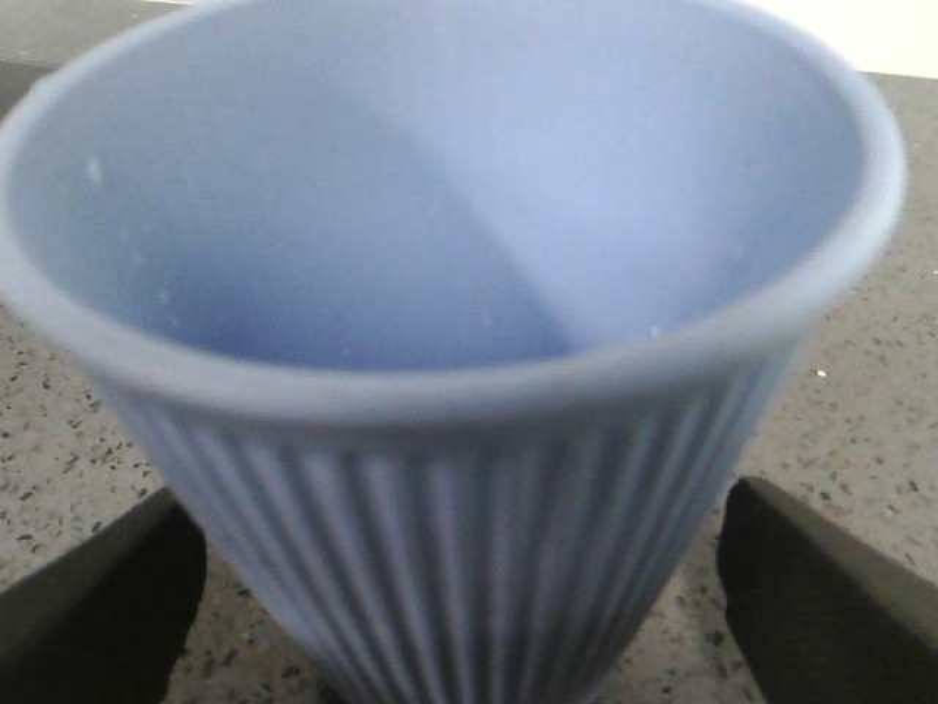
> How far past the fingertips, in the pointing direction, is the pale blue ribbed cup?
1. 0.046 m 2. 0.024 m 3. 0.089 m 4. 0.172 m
2. 0.024 m
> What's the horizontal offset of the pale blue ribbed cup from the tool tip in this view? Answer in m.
0.006 m to the left
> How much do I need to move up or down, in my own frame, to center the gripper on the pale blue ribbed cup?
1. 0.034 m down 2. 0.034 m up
2. 0.034 m up
